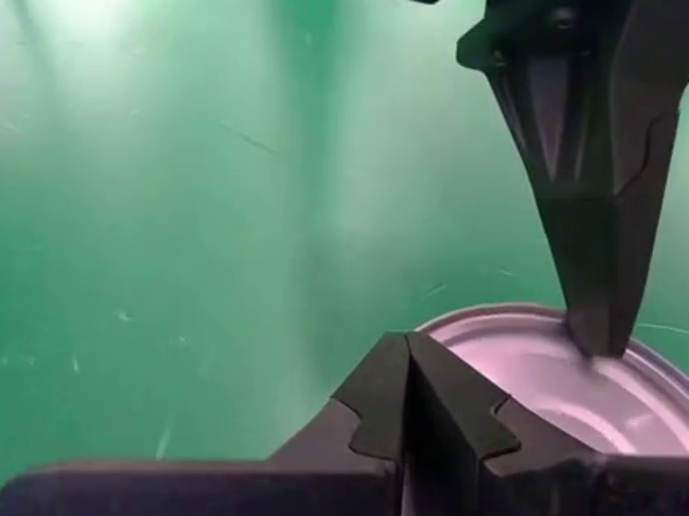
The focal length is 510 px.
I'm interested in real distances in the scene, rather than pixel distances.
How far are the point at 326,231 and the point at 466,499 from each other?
9.3cm

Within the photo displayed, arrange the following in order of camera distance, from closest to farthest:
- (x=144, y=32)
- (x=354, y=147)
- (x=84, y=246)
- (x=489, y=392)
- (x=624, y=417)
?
(x=489, y=392), (x=624, y=417), (x=84, y=246), (x=354, y=147), (x=144, y=32)

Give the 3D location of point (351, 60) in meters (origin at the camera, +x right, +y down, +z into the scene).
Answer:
(0.003, -0.075, 0.196)

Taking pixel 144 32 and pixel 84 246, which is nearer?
pixel 84 246

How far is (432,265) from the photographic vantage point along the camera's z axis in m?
0.140

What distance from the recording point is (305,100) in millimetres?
180

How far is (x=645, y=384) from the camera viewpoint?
103 millimetres

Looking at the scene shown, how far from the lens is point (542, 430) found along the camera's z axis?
63 millimetres

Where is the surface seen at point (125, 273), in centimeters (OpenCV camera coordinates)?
(-5.6, 0.4, 13.3)

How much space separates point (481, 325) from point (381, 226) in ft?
0.157

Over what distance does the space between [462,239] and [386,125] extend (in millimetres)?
52

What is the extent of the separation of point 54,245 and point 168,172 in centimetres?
3.7

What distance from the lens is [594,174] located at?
9.0 cm

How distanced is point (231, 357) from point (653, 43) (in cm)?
10.3

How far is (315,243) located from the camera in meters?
0.142

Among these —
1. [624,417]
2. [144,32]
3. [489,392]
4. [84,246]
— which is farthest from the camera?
[144,32]

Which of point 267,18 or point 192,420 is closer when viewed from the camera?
point 192,420

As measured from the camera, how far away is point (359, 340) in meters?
0.125

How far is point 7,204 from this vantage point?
5.72 inches

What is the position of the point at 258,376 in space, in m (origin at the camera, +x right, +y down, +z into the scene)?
(-0.020, 0.027, 0.118)

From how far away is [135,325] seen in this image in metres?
0.124

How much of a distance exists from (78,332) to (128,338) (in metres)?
0.012
